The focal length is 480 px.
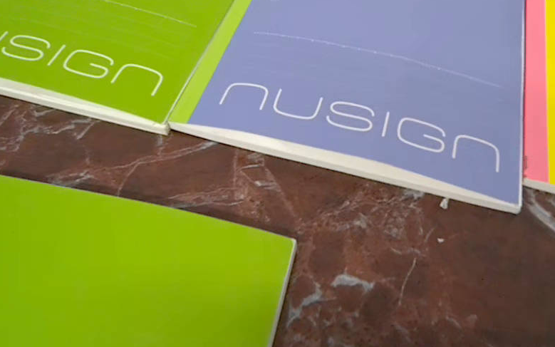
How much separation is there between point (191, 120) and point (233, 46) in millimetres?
42

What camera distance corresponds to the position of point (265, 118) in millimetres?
203

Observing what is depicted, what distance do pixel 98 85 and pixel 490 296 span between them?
180 mm

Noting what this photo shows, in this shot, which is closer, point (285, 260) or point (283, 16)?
point (285, 260)

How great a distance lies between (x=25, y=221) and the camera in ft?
0.64

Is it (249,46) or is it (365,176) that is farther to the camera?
(249,46)

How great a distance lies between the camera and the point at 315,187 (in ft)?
0.65

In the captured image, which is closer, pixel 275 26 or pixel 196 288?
pixel 196 288

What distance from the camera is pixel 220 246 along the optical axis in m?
0.18

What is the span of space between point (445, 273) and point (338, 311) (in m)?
0.04

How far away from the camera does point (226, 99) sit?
8.34 inches

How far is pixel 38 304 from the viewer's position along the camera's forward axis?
0.585 ft

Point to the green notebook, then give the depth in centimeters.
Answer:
(11, 344), 17.3 centimeters

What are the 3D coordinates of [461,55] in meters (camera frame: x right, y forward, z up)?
(0.088, 0.215, 0.053)

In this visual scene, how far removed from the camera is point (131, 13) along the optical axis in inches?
9.65

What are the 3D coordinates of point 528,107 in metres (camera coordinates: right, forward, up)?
(0.113, 0.199, 0.028)

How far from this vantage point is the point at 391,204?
0.19 meters

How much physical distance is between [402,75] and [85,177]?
14.0 cm
